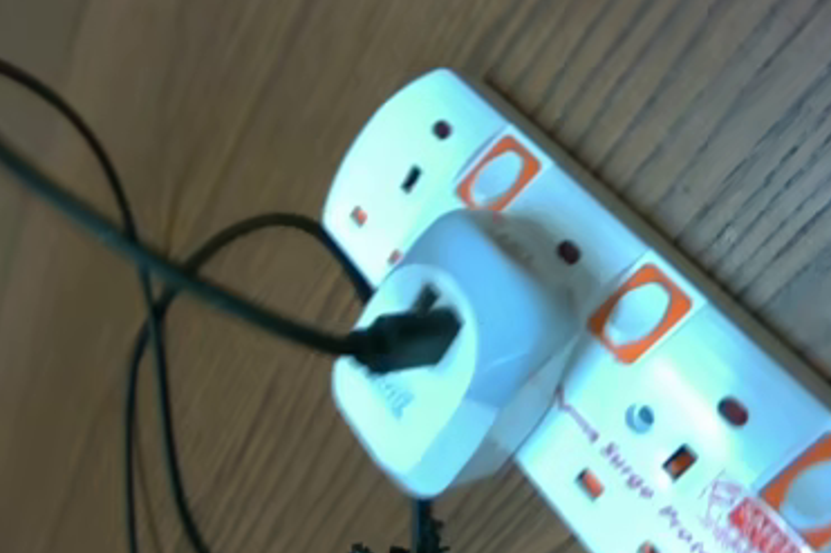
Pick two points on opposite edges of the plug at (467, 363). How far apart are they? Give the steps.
Real size ~ 5.2 cm
Edge pixels: (377, 289), (538, 422)
Size in pixels = sqrt((538 - 377)**2 + (422 - 289)**2) = 209 px
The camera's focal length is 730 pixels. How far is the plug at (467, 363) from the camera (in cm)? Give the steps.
Depth = focal length * real size / size in pixels = 730 * 5.2 / 209 = 18.2 cm
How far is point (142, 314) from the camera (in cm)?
38.3
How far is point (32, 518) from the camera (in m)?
0.498
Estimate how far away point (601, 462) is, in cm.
18.2
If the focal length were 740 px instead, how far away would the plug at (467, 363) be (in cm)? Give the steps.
Depth = focal length * real size / size in pixels = 740 * 5.2 / 209 = 18.4 cm
